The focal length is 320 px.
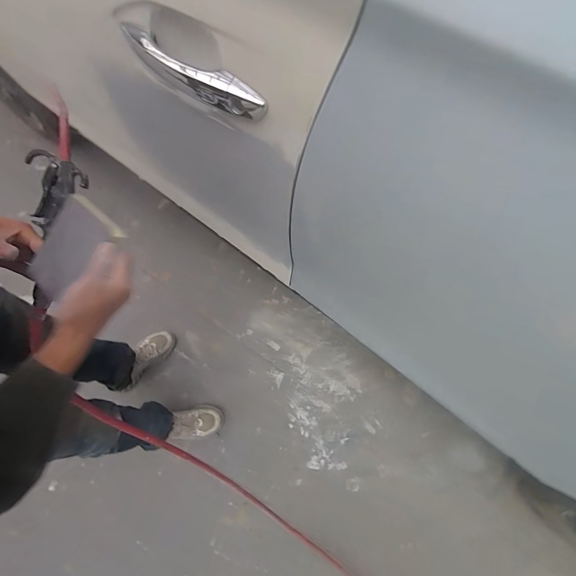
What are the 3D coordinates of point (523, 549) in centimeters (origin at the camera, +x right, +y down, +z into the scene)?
(73.6, 81.7, 100.7)

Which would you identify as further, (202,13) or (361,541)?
(361,541)

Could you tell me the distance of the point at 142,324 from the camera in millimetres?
1192

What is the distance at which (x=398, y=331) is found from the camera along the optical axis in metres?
0.593

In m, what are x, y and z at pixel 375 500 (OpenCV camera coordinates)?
(0.294, 0.712, 1.078)

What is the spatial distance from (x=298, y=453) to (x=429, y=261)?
0.905m

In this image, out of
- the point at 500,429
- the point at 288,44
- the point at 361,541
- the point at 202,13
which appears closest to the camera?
the point at 288,44

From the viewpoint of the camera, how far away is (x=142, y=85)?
1.565 feet

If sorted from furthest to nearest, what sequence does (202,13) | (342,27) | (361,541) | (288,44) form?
(361,541) > (202,13) > (288,44) > (342,27)

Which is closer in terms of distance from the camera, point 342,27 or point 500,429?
point 342,27

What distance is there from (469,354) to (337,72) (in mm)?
464

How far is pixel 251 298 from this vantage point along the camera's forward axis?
4.212 ft

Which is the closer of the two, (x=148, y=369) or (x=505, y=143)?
(x=505, y=143)

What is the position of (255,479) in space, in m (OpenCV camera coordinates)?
(-0.109, 0.642, 1.081)

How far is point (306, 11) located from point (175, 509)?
1.288 m

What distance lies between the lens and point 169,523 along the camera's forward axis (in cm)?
103.5

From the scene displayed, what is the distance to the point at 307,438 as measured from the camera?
3.636ft

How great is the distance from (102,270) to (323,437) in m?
0.972

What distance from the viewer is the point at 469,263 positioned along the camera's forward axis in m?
0.401

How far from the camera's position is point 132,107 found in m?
0.551

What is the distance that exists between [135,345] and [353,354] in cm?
78.6

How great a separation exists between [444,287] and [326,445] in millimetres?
846

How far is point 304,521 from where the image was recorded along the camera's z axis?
1.033 meters
